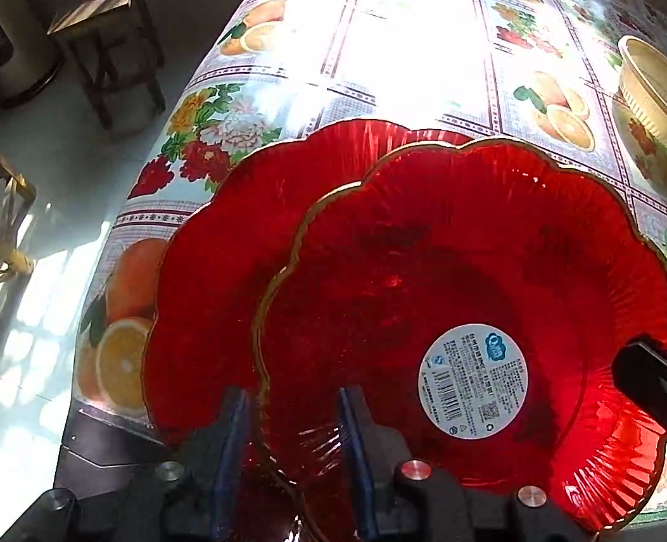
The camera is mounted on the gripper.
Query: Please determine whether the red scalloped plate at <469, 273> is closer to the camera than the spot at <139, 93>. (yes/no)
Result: Yes.
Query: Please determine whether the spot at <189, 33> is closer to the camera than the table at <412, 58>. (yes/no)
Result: No.
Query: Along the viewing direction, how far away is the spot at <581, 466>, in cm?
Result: 12.3 cm.
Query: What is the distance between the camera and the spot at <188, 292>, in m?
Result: 0.136 m.
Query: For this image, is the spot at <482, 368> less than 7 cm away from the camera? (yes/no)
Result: No.
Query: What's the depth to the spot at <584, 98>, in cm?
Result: 27.4 cm.
